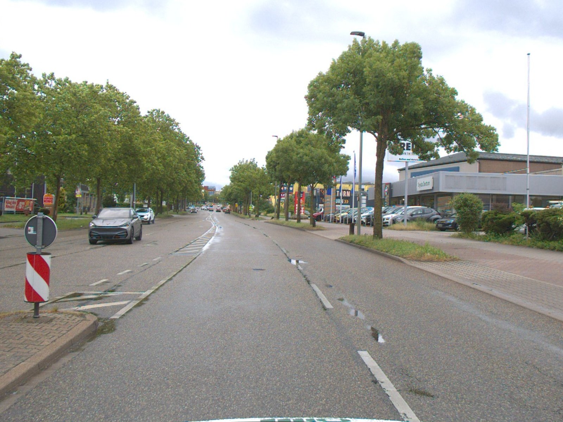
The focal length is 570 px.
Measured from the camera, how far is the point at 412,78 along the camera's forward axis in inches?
843

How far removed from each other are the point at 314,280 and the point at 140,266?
590 cm

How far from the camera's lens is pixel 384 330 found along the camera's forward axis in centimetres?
777

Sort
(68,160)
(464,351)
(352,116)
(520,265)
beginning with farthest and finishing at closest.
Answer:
(68,160) > (352,116) > (520,265) > (464,351)

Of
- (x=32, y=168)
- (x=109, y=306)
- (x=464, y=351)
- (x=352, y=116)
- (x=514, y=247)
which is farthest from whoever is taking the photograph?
(x=32, y=168)

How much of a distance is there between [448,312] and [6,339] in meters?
6.42

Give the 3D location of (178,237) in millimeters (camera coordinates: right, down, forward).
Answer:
(-5778, 1427, 31751)

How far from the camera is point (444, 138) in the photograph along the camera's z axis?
24921mm

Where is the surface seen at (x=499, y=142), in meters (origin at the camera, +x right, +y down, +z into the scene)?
(8.68, -2.60, 22.76)

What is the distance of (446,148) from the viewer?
81.4 ft

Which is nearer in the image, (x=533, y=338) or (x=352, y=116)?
(x=533, y=338)

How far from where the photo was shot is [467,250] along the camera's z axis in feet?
71.0

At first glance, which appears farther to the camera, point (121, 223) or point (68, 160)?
point (68, 160)

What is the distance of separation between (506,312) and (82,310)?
6733mm

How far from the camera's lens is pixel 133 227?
2563 cm

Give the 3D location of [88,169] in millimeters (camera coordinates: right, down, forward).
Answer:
(-13823, -2824, 40426)

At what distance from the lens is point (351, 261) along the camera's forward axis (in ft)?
58.7

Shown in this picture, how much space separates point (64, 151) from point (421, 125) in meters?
24.9

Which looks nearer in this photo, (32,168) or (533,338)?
(533,338)

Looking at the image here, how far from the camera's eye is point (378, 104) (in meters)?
20.8

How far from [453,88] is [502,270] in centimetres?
1153

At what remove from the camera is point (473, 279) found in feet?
43.5

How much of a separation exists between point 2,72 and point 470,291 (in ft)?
73.7
